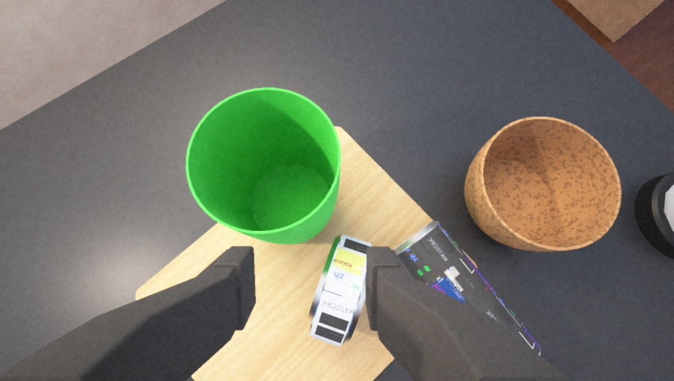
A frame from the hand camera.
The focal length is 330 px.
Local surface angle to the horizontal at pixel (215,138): 89°
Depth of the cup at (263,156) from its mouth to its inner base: 0.132 meters
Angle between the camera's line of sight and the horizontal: 76°
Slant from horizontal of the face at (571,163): 81°
